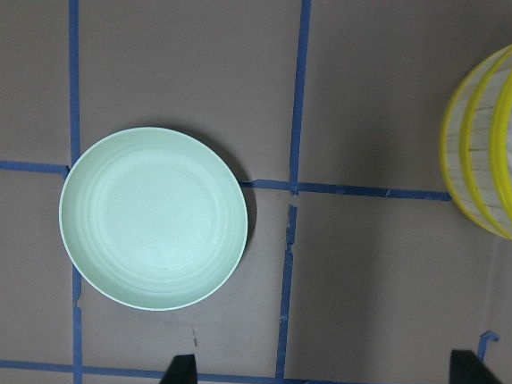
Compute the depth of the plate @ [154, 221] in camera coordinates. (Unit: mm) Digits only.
463

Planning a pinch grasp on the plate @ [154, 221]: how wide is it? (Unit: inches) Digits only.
7.8

